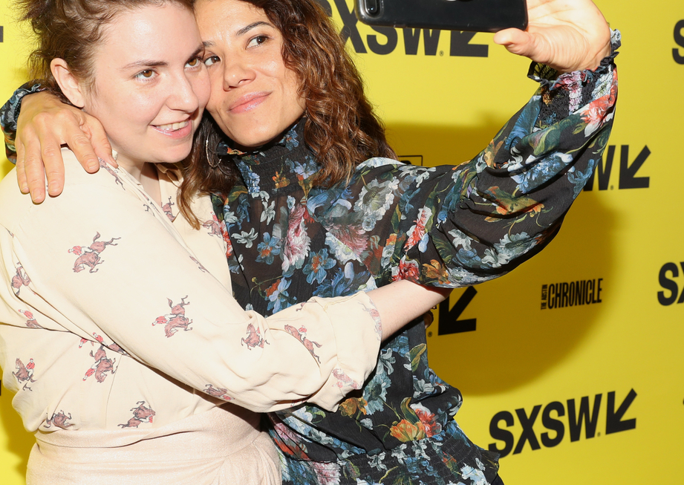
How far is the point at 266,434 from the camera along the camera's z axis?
1309 mm

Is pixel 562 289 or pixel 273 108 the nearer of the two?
pixel 273 108

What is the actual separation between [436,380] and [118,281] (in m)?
0.51

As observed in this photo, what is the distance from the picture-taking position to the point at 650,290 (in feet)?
7.76

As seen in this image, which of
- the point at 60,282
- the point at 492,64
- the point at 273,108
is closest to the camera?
the point at 60,282

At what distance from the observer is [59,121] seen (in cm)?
113

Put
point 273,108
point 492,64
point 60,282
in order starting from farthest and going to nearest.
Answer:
point 492,64 > point 273,108 > point 60,282

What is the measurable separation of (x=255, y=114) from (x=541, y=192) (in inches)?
20.0

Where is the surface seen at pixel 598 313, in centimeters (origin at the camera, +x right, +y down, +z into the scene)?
(72, 20, 230)

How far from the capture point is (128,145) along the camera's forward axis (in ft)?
3.88

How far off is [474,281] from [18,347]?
626 mm

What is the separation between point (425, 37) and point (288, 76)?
0.77 m

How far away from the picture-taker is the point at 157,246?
1032 millimetres

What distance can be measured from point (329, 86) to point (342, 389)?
1.65ft

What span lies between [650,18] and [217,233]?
4.99 feet

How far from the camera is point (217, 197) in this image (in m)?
1.38

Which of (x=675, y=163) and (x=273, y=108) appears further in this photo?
(x=675, y=163)

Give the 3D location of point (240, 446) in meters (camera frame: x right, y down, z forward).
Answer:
(-0.15, 0.30, 1.22)

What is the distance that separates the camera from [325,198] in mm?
1242

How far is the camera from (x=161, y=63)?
1140 mm

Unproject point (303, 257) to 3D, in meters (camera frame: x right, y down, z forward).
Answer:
(-0.06, 0.02, 1.23)

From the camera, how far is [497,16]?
0.90m
